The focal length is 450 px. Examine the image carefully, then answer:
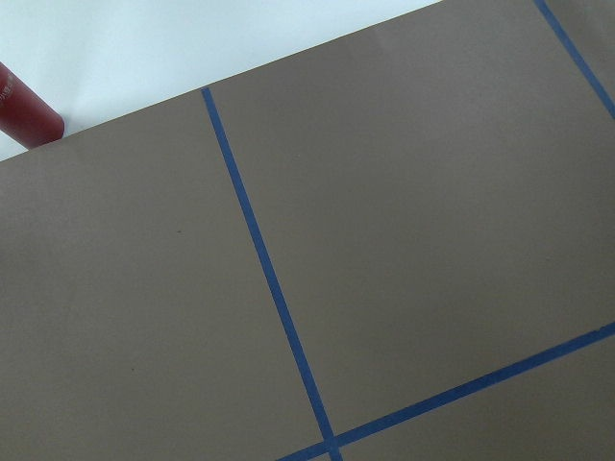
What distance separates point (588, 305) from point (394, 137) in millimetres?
251

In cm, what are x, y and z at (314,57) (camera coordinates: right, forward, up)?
(0.8, 51.7, 20.4)

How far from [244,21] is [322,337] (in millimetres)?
446

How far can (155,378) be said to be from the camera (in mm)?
430

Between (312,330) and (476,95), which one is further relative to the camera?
(476,95)

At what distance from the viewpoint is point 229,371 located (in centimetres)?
42.8

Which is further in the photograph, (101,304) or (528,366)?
(101,304)

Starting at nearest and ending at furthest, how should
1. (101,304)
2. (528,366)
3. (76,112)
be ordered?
(528,366)
(101,304)
(76,112)

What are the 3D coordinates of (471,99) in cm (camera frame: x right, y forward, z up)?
(17.9, 49.0, 14.7)

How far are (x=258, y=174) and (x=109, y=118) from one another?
26.0 cm

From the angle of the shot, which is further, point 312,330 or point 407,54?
point 407,54

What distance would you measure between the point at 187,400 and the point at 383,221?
0.259m

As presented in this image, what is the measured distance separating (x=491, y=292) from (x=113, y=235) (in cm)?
38.9

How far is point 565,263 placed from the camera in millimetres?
435

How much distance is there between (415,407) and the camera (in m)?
0.408

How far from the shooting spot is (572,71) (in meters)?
0.492

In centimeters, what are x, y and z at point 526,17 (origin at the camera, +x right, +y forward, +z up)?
(25.2, 51.5, 25.0)

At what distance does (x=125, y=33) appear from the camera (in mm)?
625

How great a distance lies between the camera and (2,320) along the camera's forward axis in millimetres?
455

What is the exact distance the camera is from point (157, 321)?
44.5 cm

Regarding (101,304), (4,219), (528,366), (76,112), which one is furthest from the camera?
(76,112)

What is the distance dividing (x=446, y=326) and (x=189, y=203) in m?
0.290

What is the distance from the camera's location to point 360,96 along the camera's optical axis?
19.69 inches
